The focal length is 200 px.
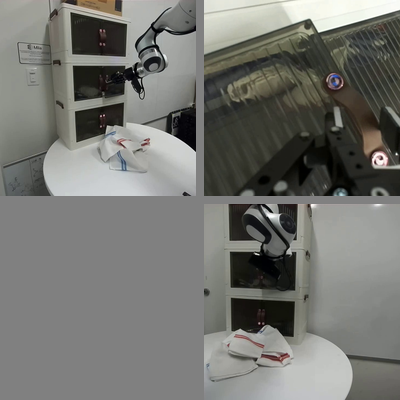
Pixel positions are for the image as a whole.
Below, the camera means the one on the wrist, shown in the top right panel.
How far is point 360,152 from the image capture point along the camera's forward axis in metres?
0.096

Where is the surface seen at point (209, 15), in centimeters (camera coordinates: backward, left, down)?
(-19.5, 8.4, -7.7)

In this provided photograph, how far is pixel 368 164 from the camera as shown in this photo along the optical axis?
8.7 centimetres

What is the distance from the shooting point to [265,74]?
203mm

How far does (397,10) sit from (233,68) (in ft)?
0.830

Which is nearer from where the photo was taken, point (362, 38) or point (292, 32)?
point (292, 32)

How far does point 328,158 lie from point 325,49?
0.147 metres

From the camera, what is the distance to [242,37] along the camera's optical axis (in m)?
0.201

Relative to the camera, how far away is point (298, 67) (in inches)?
8.48

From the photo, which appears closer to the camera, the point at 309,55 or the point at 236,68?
the point at 236,68

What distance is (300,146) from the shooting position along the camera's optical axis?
10.9cm

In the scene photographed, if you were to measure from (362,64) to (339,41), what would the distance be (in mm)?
41

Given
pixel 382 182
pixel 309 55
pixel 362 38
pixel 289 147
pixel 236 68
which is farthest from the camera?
pixel 362 38

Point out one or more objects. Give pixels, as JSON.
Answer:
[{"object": "smoky ribbed door", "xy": [213, 155]}, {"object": "brown strap handle", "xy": [358, 107]}]

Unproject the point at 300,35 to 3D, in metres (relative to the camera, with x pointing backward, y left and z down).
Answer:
(-0.224, 0.001, -0.070)

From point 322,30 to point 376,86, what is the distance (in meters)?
0.097

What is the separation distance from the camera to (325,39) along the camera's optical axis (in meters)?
0.235

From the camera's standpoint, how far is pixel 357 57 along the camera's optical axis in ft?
0.816
